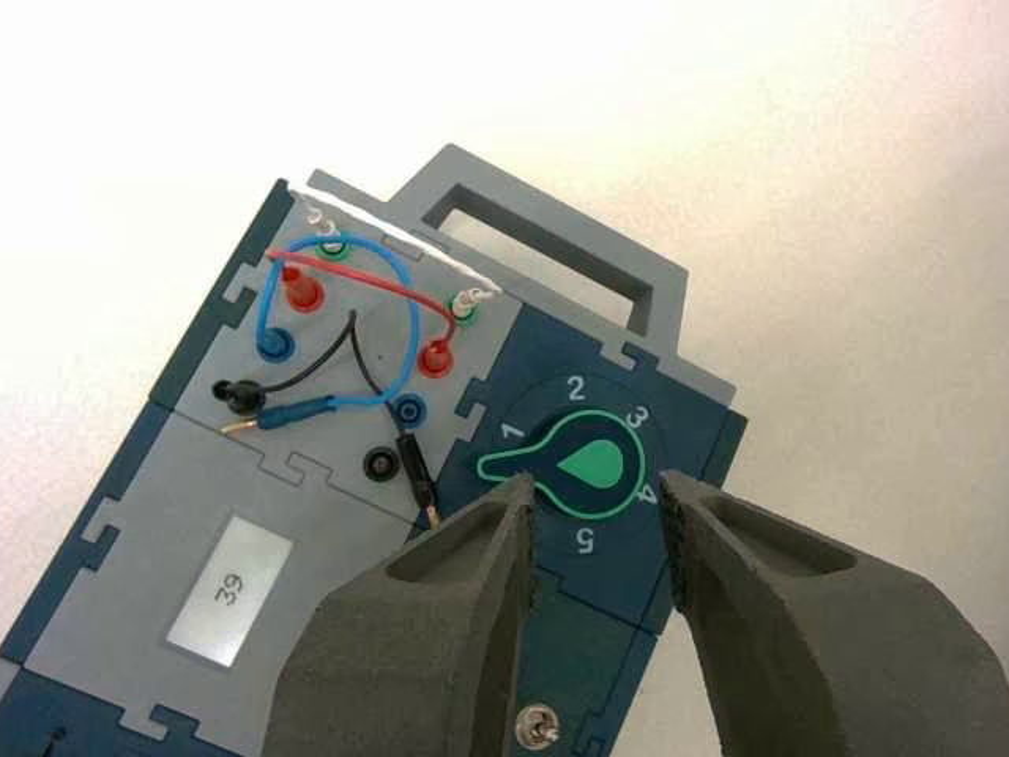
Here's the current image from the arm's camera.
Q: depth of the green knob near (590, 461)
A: 26.9 centimeters
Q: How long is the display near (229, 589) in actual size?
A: 5.1 centimeters
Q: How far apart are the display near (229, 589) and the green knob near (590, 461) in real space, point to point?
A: 14.6 centimeters
